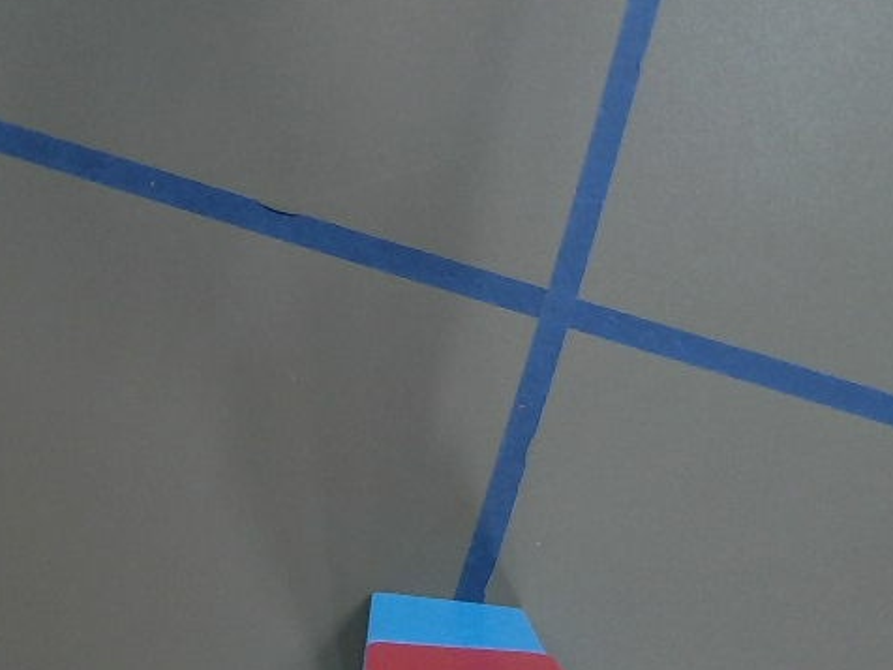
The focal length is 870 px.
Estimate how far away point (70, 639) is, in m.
0.278
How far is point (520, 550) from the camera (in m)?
0.281
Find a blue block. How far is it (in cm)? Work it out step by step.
Location: (402, 620)
Endpoints: (371, 617), (532, 626)
Span in pixels = √((532 - 371)² + (626 - 617)²) = 161 px
Actual span ≈ 4.8 cm
Distance from the camera = focal length · actual span / span in pixels = 870 · 4.8 / 161 = 25.9 cm
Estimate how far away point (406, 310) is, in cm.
27.9
